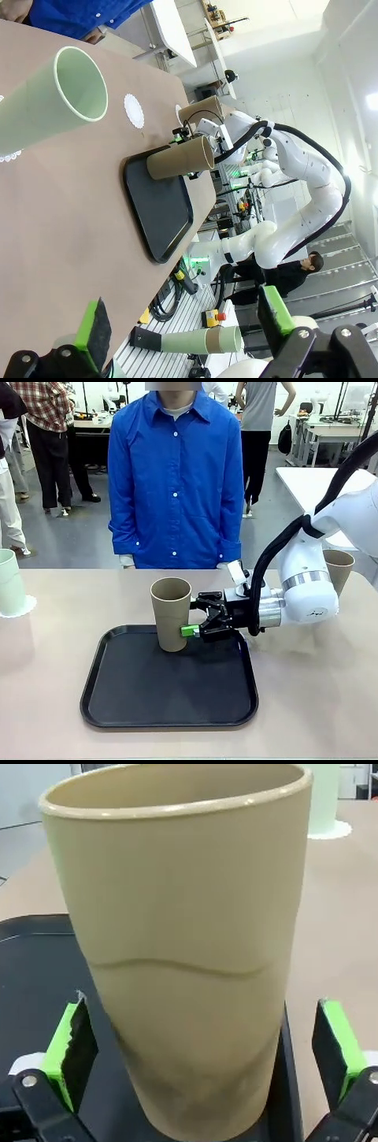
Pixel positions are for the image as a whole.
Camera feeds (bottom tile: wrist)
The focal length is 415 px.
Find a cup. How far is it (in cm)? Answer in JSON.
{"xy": [183, 955], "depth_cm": 10.9}
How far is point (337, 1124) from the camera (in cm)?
7.8
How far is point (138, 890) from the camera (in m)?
0.10
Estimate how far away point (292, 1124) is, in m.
0.16
